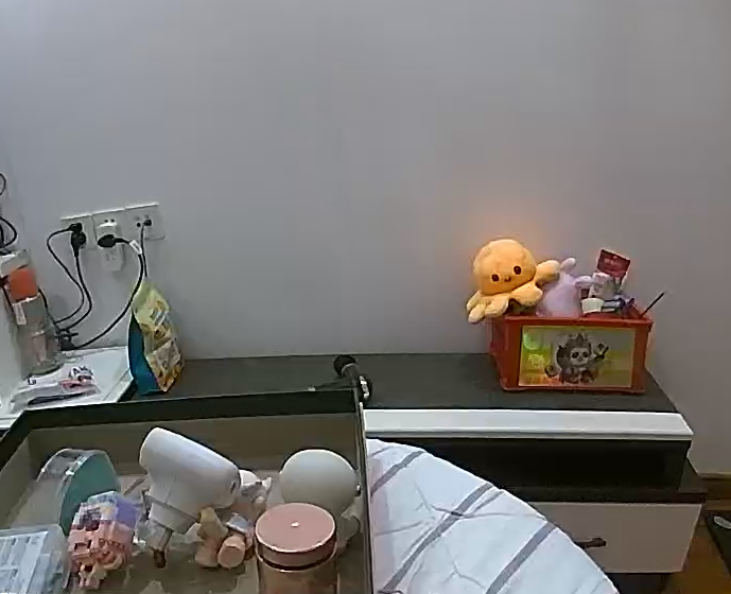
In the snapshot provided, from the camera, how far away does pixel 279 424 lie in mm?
492

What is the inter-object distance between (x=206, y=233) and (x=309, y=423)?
102.8 centimetres

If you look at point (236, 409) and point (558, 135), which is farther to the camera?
point (558, 135)

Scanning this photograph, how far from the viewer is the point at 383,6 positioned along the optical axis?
1305mm

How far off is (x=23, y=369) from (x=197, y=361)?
0.42 m

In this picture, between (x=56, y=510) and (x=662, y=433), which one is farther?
(x=662, y=433)

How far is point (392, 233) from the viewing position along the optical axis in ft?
4.73

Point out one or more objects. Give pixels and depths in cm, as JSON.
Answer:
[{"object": "low cabinet", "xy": [532, 415], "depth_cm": 121.1}]

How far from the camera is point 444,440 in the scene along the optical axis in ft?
3.81

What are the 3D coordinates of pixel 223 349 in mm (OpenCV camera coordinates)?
(-336, 124, 1522)

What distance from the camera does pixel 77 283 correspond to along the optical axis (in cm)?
146.7

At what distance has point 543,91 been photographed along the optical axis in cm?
134.7

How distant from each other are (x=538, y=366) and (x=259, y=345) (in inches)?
25.16

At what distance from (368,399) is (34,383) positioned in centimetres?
70.2

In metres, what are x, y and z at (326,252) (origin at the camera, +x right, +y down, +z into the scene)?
(-0.083, -0.097, 1.454)

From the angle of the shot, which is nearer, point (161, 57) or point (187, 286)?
point (161, 57)

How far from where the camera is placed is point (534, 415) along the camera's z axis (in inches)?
47.67

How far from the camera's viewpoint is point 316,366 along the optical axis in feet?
4.72
